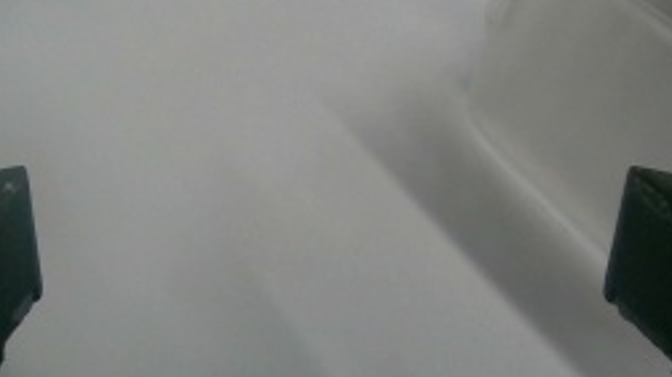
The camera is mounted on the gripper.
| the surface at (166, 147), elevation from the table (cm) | 0.0 |
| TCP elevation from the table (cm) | 9.2 |
